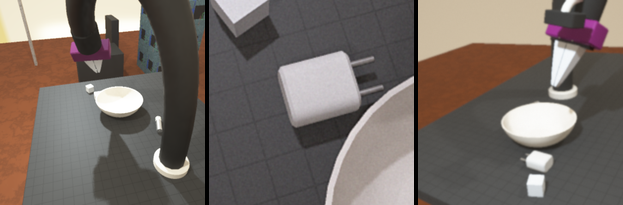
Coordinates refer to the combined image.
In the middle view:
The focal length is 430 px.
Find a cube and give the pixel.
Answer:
(239,1)

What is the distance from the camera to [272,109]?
0.891 feet

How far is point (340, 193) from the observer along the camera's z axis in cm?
23.2

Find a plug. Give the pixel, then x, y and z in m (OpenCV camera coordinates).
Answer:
[322,87], at (0.006, -0.009, 0.251)

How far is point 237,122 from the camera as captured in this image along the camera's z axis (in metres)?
0.27

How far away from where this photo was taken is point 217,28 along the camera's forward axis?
0.906 ft

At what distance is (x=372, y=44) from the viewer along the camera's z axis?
0.29 meters
